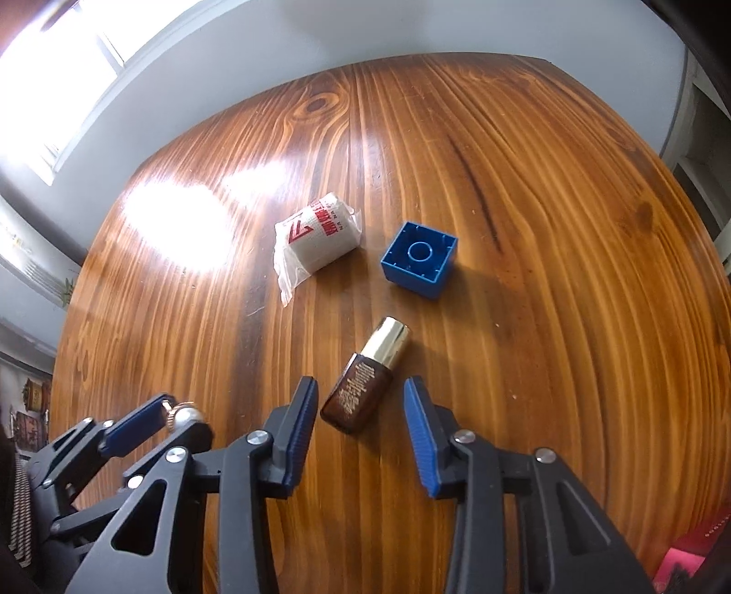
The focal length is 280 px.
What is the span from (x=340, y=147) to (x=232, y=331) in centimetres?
19.4

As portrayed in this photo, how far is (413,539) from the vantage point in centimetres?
10.6

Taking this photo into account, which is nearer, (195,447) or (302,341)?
(195,447)

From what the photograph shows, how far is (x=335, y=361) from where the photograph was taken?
0.155m

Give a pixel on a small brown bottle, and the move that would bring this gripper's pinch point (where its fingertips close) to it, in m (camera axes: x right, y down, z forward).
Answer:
(363, 379), offset (0.001, -0.005, -0.002)

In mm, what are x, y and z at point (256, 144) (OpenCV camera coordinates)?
(-129, -210, 291)

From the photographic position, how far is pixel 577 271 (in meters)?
0.137

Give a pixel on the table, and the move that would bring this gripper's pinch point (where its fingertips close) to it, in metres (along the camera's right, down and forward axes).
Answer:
(526, 229), offset (0.109, -0.092, 0.028)

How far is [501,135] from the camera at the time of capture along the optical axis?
0.199 meters

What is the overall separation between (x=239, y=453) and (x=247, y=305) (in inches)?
5.28

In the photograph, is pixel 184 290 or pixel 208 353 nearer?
pixel 208 353

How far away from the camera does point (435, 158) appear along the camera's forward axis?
0.202 metres

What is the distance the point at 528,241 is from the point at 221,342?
0.218 m

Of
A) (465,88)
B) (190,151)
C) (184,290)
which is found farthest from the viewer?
(190,151)

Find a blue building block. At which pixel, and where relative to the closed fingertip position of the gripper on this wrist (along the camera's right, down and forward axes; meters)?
(419, 259), offset (0.030, -0.064, 0.014)

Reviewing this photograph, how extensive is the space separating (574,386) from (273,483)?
148 millimetres

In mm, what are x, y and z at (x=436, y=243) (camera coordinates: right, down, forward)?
(42, -38, 147)

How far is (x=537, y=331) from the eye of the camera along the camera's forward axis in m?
0.132

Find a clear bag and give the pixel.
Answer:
(318, 240)

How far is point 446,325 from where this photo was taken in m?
0.148

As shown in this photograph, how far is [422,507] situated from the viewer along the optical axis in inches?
4.44
